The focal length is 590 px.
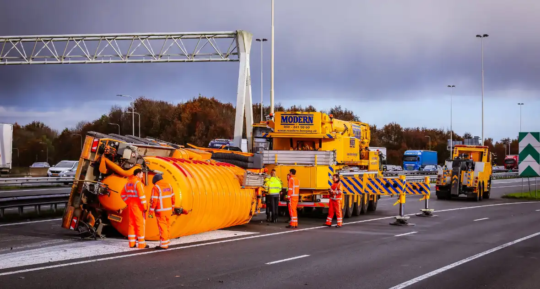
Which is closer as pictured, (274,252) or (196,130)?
(274,252)

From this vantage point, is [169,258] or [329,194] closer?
[169,258]

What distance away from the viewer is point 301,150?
20000 mm

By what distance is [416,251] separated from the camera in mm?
12781

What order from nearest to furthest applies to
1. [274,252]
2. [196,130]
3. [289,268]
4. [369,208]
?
[289,268] → [274,252] → [369,208] → [196,130]

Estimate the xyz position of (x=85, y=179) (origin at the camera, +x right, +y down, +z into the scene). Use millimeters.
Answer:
(-4240, 804, 13516)

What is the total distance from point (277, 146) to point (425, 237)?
23.5 ft

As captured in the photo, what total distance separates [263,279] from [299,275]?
0.74 meters

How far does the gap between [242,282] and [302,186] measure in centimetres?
986

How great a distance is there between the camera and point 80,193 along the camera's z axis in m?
13.6

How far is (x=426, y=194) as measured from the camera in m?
19.5

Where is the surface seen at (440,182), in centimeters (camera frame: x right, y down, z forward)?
(939, 211, 3250)

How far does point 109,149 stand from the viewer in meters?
13.6

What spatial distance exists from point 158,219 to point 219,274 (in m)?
3.27

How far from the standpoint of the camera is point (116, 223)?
1348cm

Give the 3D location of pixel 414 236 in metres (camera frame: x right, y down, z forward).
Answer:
(3.82, 2.43, 15.58)

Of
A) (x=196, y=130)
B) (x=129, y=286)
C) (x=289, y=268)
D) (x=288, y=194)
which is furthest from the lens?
(x=196, y=130)

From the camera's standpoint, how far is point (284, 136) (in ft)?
67.4

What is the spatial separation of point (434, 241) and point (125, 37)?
24714 millimetres

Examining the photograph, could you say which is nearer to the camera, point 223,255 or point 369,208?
point 223,255

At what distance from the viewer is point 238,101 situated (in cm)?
3180

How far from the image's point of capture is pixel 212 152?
61.1 ft

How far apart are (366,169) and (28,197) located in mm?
13274
